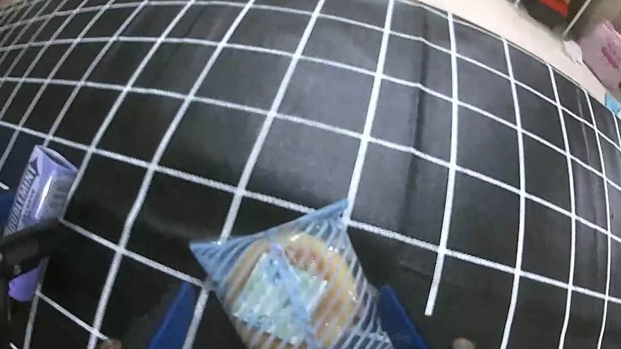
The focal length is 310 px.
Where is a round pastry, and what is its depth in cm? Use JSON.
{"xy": [296, 305], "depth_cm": 11.0}
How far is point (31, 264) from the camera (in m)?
0.10
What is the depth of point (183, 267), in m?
0.14
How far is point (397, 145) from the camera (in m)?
0.15
